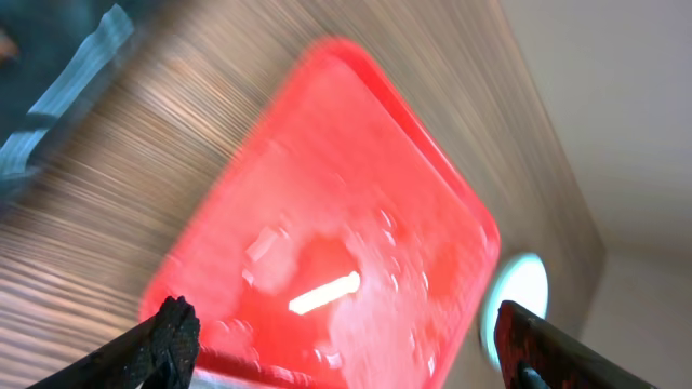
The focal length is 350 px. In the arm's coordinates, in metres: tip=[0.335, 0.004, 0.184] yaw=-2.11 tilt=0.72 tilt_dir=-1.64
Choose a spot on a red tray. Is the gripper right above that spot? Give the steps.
Red tray: at (332, 257)
Going straight down, the gripper lands at: (174, 207)
Gap right in the picture ≈ 0.140 m
Gap up in the picture ≈ -0.066 m
Picture right, in the arm's axes = (cos(yaw), sin(yaw)) = (cos(-2.11), sin(-2.11)) = (-0.513, -0.858)
Picture up, in the arm's axes = (-sin(yaw), cos(yaw)) = (0.858, -0.513)
Move = gap right × picture right + gap up × picture up = 0.140 × (-0.513, -0.858) + (-0.066) × (0.858, -0.513) = (-0.128, -0.086) m
Target = tip + move = (0.335, 0.004) + (-0.128, -0.086) = (0.207, -0.082) m
Length of the move = √((-0.128)² + (-0.086)²) = 0.154 m
Lined up (within 0.02 m)? 0.154 ≥ 0.02, so no
